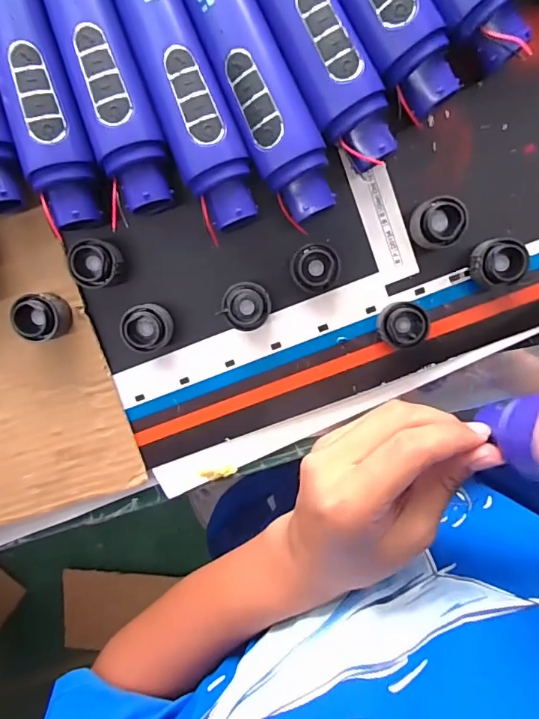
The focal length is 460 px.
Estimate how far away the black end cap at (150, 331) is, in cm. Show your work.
Endpoints: (120, 328), (174, 328)
Actual size ~ 3.4 cm
Apparent size = 174 - 120 = 54 px
Distance from the camera = focal length * actual size / apparent size = 460 * 3.4 / 54 = 29.0 cm
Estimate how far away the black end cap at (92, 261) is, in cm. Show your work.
Endpoints: (67, 262), (124, 262)
Actual size ~ 3.5 cm
Apparent size = 124 - 67 = 57 px
Distance from the camera = focal length * actual size / apparent size = 460 * 3.5 / 57 = 28.2 cm
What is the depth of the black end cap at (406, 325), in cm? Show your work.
Endpoints: (377, 325), (429, 325)
Actual size ~ 3.2 cm
Apparent size = 429 - 377 = 52 px
Distance from the camera = focal length * actual size / apparent size = 460 * 3.2 / 52 = 28.3 cm
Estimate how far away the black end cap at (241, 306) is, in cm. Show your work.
Endpoints: (218, 313), (271, 313)
Actual size ~ 3.3 cm
Apparent size = 271 - 218 = 53 px
Distance from the camera = focal length * actual size / apparent size = 460 * 3.3 / 53 = 28.6 cm
